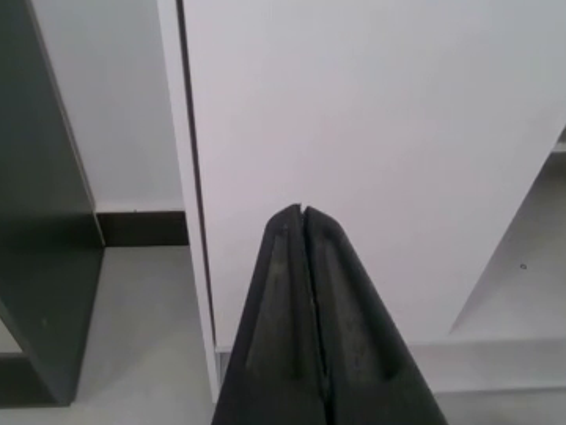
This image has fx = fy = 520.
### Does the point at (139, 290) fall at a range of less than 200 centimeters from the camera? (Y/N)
Y.

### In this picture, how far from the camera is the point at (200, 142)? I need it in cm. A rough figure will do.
35

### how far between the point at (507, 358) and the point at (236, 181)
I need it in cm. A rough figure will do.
46

